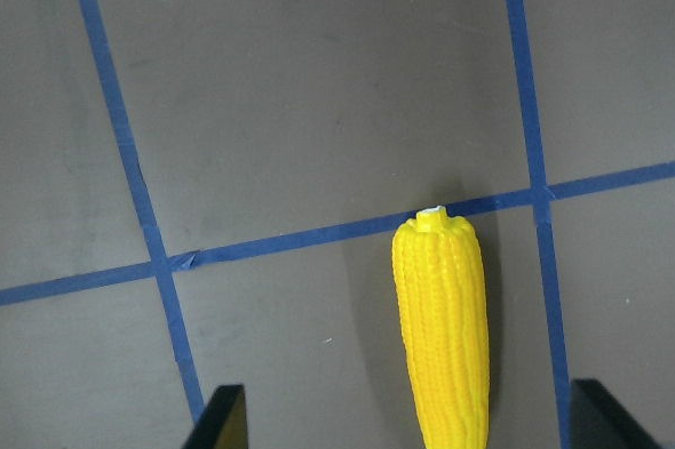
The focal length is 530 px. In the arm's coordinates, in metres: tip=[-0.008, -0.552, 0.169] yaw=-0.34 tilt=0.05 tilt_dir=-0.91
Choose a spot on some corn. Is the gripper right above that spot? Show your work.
Corn: pixel (437, 258)
Where the gripper would land: (374, 259)
Offset right in the picture ≈ 0.031 m
Offset up in the picture ≈ 0.010 m
Picture right, in the arm's axes = (cos(yaw), sin(yaw)) = (cos(-0.34), sin(-0.34)) = (0.943, -0.333)
Picture up, in the arm's axes = (-sin(yaw), cos(yaw)) = (0.333, 0.943)
Move = offset right * picture right + offset up * picture up = 0.031 * (0.943, -0.333) + 0.010 * (0.333, 0.943) = (0.033, -0.001) m
Target = tip + move = (-0.008, -0.552) + (0.033, -0.001) = (0.025, -0.553) m
Length of the move = sqrt(0.033^2 + (-0.001)^2) = 0.033 m
Lined up (within 0.02 m)? 0.033 >= 0.02, so no
